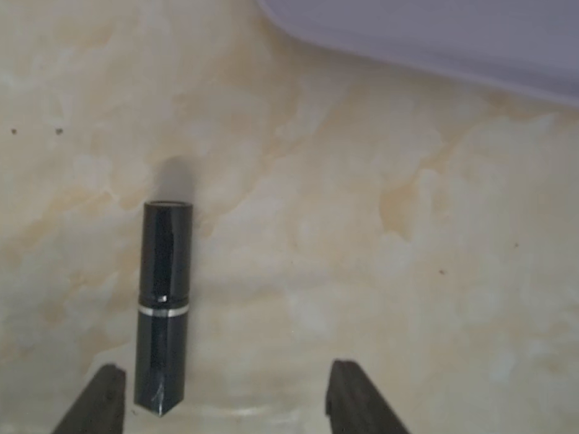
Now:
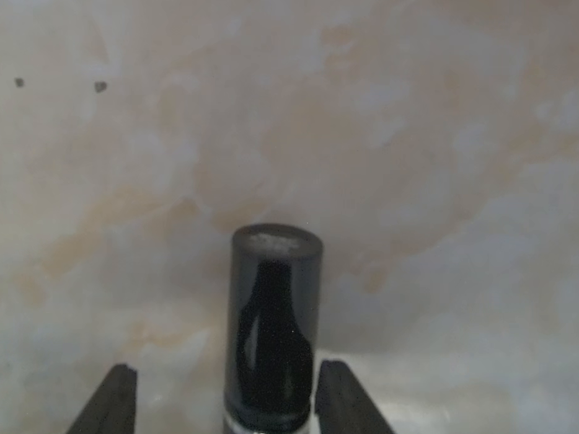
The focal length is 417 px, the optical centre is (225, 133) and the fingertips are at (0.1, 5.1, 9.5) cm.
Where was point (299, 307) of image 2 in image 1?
[178, 233]
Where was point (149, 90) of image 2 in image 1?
[85, 131]
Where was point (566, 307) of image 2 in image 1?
[303, 236]
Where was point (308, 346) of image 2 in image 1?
[184, 256]
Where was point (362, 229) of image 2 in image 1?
[199, 202]
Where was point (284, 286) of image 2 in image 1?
[169, 220]
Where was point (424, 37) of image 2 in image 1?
[221, 98]
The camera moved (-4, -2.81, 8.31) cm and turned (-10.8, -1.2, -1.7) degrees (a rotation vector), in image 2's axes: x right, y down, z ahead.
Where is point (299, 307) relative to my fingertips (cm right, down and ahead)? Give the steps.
Match in image 1: (178, 233)
Lens distortion: small
Corrected for the turn = (178, 233) rotated by (10.8, 1.2, 1.7) degrees = (186, 151)
Parallax in y = 151 - 307 = -156 px
Pixels from centre = 151 - 133 = 18 px
Depth = (focal length * move down - pixels from centre * move ahead) / parallax = (417 * (-2.81) - 18 * 8.31) / (-156) = (-1171.77 - 149.58) / (-156) = -1321.35 / (-156) = 8.5 cm
Right of the camera ~ 1.5 cm
Down from the camera ~ 3.3 cm
Offset = (right, down, depth) - fingertips = (1.5, 3.3, 8.5) - (0.1, 5.1, 9.5) = (1.4, -1.8, -1.0) cm
Between the fingers? no
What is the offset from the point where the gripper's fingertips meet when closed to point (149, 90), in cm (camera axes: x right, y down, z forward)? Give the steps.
Match in image 1: (85, 131)
Lens distortion: small
Corrected for the turn = (85, 131) rotated by (10.8, 1.2, 1.7) degrees = (93, 48)
Parallax in x = 93 - 149 = -56 px
Pixels from centre = 93 - 225 = -132 px
Depth = (focal length * move right - pixels from centre * move ahead) / parallax = (417 * (-4) - (-132) * 8.31) / (-56) = (-1668 - (-1096.92)) / (-56) = -571.08 / (-56) = 10.2 cm
Right of the camera = (x - centre x) * depth / focal length = (149 - 225) * 10.2 / 417 = -1.9 cm
Down from the camera = (y - centre y) * depth / focal length = (90 - 133) * 10.2 / 417 = -1.1 cm
Offset = (right, down, depth) - fingertips = (-1.9, -1.1, 10.2) - (0.1, 5.1, 9.5) = (-2.0, -6.2, 0.7) cm
Between the fingers? no
